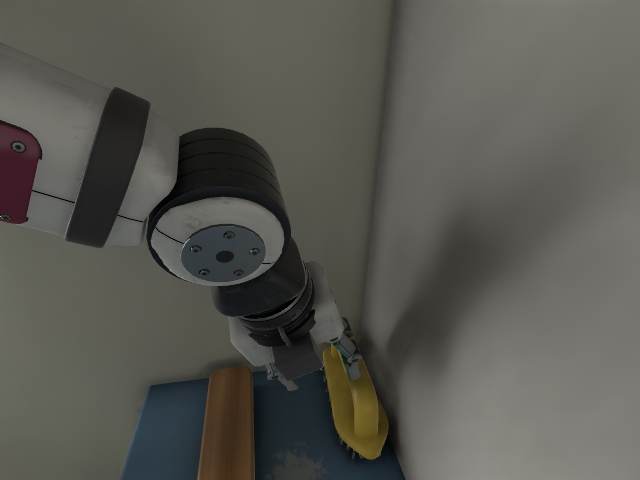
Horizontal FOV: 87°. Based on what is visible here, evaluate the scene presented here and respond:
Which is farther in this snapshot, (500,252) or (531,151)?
(500,252)

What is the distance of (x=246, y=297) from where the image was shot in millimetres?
204

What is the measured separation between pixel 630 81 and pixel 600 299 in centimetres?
8.8

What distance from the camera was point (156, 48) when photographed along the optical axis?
0.305 meters

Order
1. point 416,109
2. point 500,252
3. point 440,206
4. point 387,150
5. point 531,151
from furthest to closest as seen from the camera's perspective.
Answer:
1. point 387,150
2. point 416,109
3. point 440,206
4. point 500,252
5. point 531,151

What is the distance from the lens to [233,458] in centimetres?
34.6

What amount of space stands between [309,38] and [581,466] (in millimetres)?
367

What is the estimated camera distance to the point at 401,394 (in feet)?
1.207

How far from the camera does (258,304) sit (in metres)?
0.211

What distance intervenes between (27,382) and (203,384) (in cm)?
21.5

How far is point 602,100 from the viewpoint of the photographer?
0.462 feet

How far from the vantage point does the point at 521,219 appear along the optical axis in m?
0.187

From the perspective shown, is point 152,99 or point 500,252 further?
point 152,99

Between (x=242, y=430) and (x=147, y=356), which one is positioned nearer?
(x=242, y=430)

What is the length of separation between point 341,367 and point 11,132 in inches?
16.88

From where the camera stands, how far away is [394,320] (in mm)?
375

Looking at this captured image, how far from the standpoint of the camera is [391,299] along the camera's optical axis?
0.380 m

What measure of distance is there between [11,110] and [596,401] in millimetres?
259

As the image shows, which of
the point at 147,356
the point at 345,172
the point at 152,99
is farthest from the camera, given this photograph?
the point at 147,356

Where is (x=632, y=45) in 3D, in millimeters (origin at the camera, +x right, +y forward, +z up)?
(119, 129, 74)

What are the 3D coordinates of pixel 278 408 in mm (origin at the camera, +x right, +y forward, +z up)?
(-54, 444, -221)

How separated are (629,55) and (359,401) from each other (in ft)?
1.158

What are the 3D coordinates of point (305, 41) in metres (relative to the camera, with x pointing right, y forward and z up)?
(-0.014, 0.325, 0.190)
